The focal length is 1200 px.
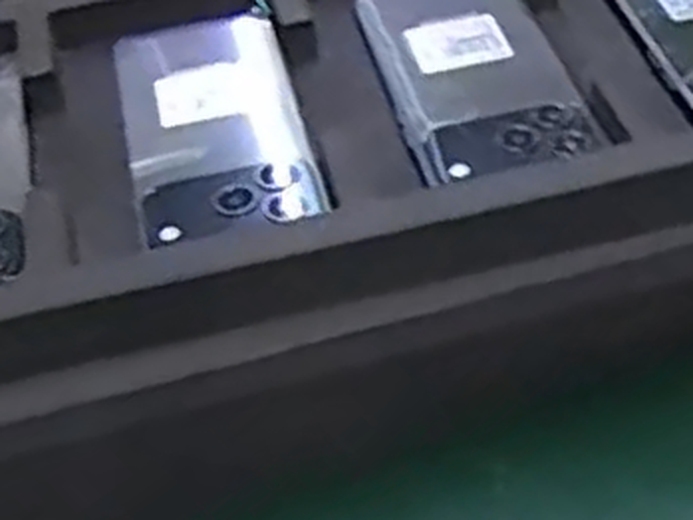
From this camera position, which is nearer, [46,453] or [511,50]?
[46,453]

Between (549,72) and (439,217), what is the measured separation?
122mm

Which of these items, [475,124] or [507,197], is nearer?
[507,197]

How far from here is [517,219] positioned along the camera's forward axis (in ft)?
1.458

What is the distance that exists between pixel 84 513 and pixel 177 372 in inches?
2.91

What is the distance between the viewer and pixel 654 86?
1.673 ft

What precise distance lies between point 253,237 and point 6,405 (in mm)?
110

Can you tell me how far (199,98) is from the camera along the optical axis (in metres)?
0.566

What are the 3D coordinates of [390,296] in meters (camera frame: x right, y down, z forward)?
(0.017, 0.014, 0.452)

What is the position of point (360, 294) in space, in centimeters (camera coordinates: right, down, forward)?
(0.5, 1.3, 45.0)

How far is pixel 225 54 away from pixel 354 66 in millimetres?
66

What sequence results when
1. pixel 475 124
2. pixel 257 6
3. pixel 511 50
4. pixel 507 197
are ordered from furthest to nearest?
pixel 257 6 > pixel 511 50 > pixel 475 124 > pixel 507 197

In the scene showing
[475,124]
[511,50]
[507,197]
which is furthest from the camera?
[511,50]

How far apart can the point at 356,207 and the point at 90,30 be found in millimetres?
249

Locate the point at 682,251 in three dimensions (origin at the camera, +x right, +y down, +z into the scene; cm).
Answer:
(12.9, -0.3, 45.6)

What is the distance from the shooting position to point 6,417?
44.4 cm

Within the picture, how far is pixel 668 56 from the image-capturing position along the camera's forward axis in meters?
0.527

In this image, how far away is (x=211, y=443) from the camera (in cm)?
46.4

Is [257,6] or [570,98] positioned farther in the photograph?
[257,6]

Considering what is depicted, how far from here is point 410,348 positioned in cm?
45.9

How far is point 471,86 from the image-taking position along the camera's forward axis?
52.8cm

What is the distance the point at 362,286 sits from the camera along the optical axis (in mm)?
448

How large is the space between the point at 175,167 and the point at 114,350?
0.095m
